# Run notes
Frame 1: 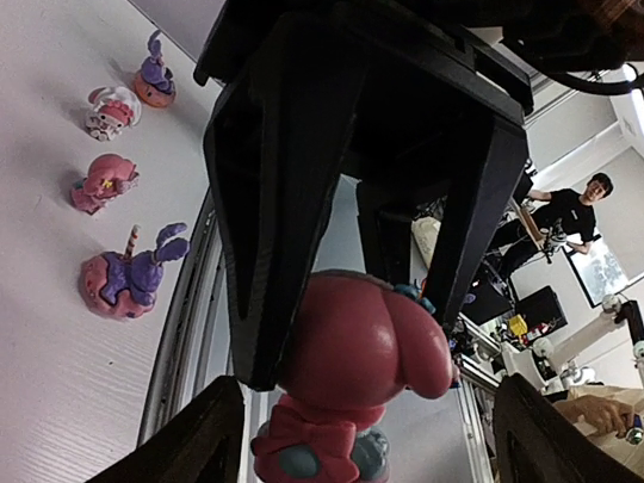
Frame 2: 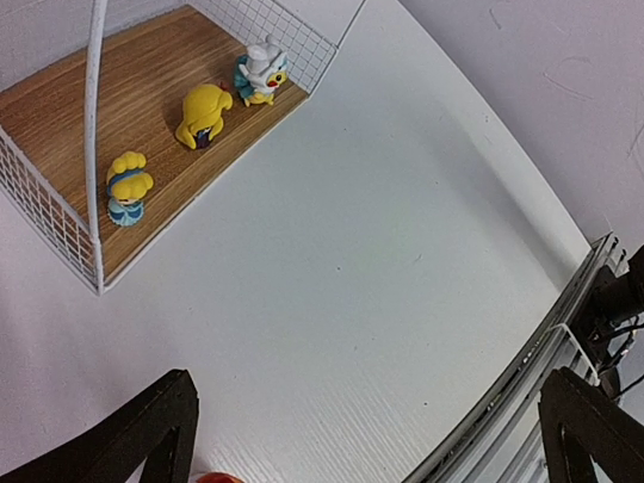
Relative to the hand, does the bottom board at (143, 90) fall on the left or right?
left

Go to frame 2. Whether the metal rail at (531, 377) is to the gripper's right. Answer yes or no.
yes

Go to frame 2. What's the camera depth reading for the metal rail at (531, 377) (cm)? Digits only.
37.4

